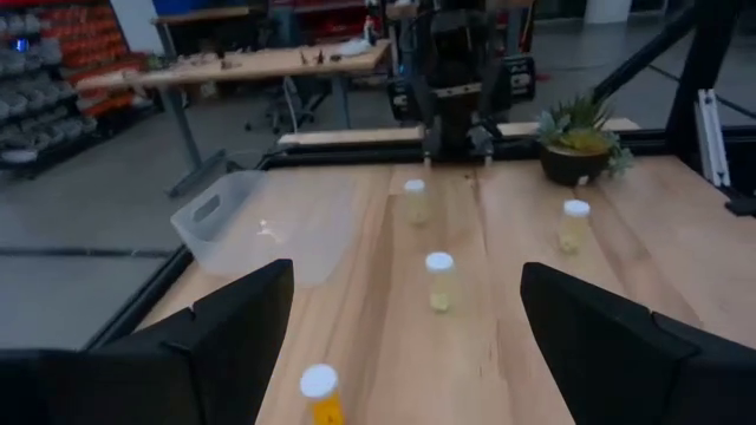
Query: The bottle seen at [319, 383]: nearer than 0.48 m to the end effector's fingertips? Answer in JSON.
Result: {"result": true}
